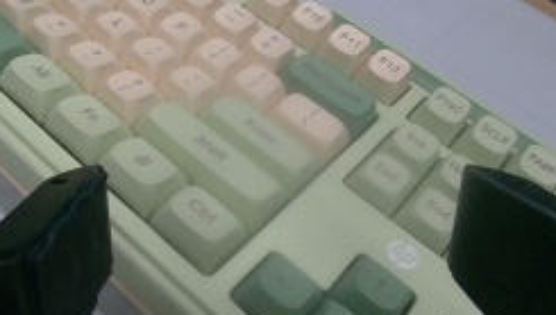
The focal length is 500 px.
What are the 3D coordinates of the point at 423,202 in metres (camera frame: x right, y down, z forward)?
(0.045, 0.014, 0.159)

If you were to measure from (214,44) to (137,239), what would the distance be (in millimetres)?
84

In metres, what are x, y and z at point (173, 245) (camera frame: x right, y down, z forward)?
(-0.029, 0.024, 0.132)

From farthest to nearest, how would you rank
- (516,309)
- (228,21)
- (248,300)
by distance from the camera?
(228,21), (248,300), (516,309)

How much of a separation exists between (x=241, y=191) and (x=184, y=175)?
0.02m

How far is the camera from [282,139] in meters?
0.16

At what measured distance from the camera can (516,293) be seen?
0.08 m

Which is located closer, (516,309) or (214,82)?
(516,309)

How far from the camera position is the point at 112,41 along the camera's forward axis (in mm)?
172

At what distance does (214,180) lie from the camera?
14.3 cm

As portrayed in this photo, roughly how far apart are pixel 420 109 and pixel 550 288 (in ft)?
0.40

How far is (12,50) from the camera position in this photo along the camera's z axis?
155 millimetres

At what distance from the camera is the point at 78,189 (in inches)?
3.23

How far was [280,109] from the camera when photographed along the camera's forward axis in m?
0.17

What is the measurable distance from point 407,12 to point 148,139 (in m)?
0.23

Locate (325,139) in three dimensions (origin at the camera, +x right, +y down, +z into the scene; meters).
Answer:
(0.015, -0.006, 0.166)

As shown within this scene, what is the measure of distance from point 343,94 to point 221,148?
2.14 inches

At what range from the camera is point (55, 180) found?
87mm

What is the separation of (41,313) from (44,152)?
8.8 centimetres

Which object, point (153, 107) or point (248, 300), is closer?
point (248, 300)

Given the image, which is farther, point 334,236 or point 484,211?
point 334,236

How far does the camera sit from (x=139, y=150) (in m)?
0.14

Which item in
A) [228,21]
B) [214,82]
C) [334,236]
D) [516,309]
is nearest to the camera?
[516,309]
